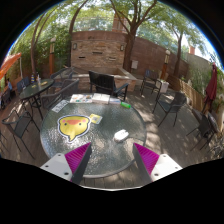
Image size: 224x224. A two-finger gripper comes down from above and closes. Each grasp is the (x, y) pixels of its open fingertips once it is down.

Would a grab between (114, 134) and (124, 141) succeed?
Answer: Yes

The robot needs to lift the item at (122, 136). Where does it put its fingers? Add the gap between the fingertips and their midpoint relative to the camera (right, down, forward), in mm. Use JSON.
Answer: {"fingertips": [[115, 132], [126, 141]], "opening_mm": 90, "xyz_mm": [52, 150, 511]}

